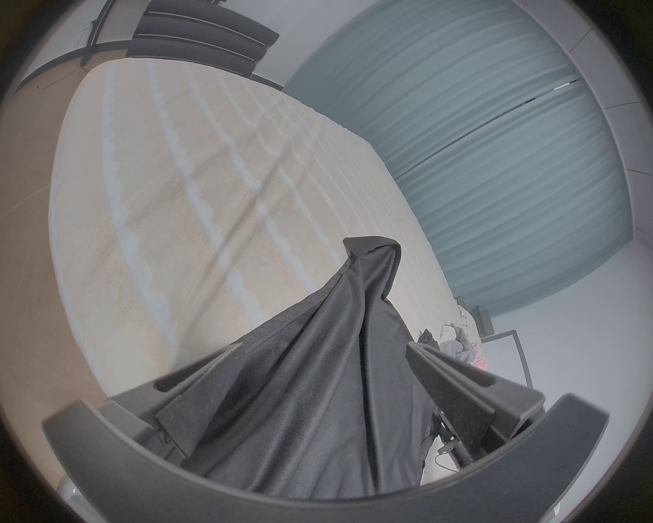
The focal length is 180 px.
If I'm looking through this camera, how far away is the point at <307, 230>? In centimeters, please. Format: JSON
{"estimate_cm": 25.2}

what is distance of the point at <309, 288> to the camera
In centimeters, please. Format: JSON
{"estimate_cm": 21.3}

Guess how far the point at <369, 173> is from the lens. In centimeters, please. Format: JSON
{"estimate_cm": 66.9}

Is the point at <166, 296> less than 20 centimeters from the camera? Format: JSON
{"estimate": true}

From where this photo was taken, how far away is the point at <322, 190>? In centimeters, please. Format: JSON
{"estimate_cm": 32.7}

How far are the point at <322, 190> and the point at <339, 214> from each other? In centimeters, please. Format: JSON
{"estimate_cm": 5.8}

